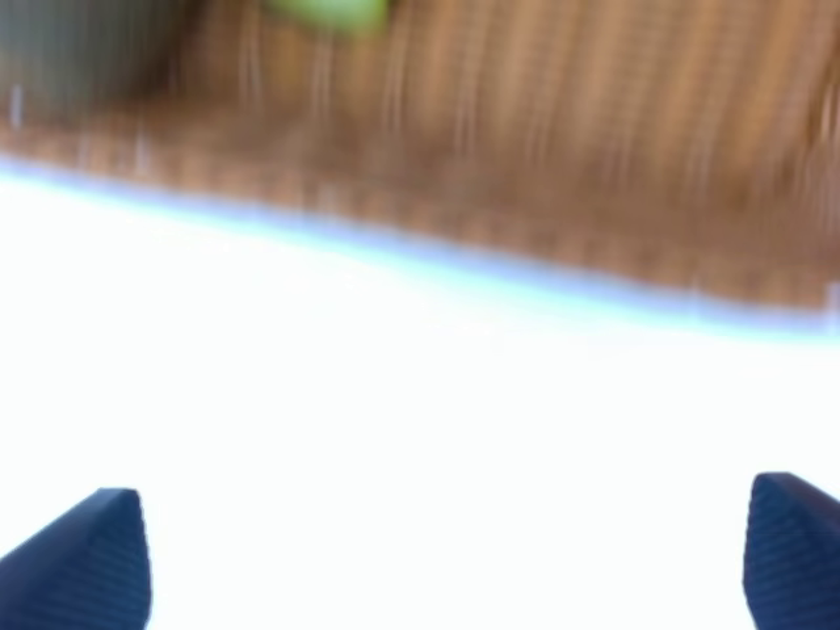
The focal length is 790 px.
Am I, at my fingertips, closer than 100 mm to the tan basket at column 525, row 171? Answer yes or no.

No

